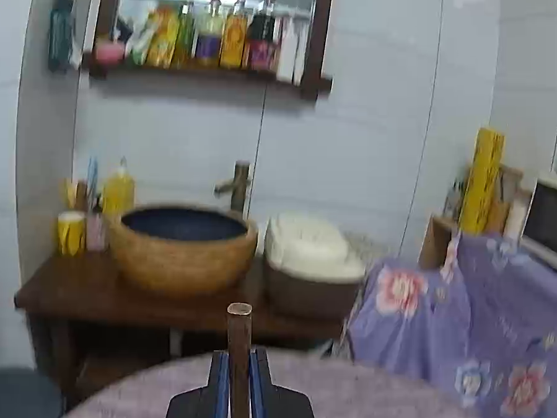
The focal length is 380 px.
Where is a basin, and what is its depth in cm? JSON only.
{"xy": [188, 246], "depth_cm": 81.2}
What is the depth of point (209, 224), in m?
1.10
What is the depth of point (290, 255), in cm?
80.3
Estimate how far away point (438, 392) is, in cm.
63.0
